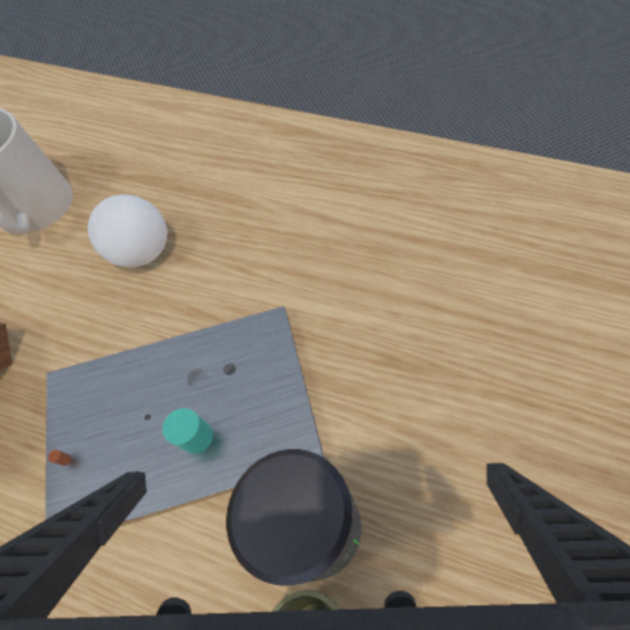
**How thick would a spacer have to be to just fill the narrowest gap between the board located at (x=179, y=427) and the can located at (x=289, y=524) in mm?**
11mm

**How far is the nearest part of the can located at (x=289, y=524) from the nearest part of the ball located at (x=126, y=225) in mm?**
247mm

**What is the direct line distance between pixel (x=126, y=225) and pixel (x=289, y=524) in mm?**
305mm

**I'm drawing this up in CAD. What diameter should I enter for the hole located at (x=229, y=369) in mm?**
11mm

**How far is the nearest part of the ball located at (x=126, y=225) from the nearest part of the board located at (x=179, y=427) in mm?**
80mm

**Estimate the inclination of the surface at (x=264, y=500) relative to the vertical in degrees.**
90°

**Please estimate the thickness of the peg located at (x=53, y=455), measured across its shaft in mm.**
9mm

